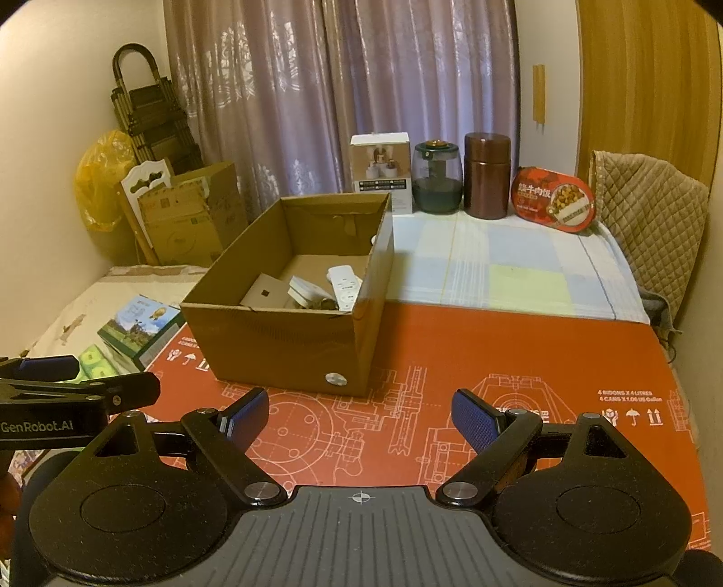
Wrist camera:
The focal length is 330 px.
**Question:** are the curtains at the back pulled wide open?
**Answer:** no, they're drawn closed.

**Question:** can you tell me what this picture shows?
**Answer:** a black two-jawed gripper faces a table with an orange-red printed mat, an open cardboard box holding a few white items, and some containers along the back in front of curtains.

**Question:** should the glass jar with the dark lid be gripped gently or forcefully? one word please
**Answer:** gently

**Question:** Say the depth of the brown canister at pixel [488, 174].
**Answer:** 66.7 cm

